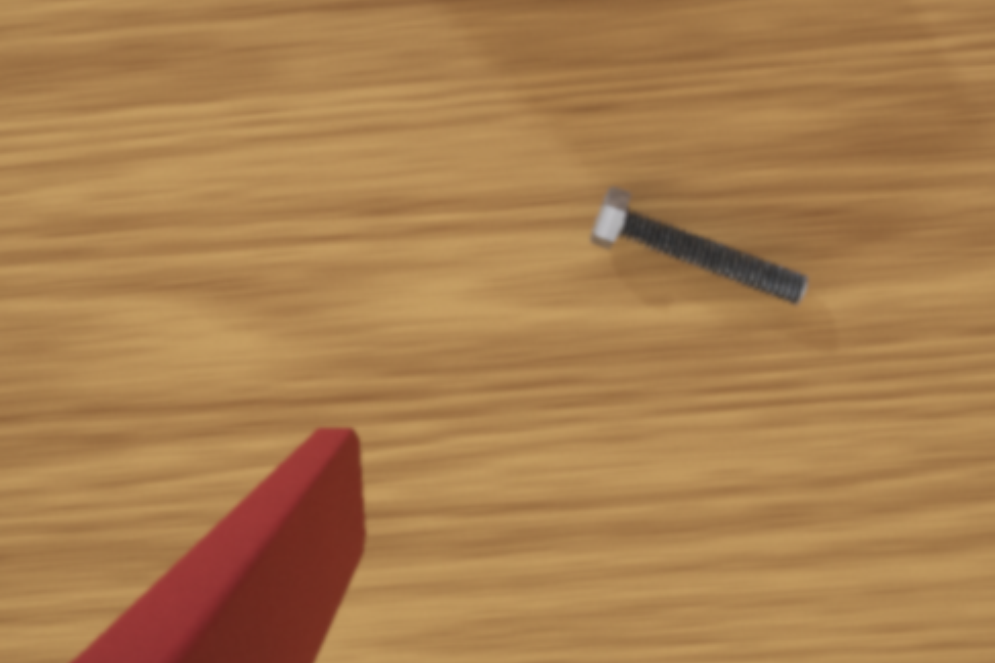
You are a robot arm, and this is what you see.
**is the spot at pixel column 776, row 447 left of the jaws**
No

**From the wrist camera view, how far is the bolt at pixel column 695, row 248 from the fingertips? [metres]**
The bolt at pixel column 695, row 248 is 0.038 metres away.

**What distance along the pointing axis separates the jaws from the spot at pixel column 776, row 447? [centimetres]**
Something like 3.7 centimetres.

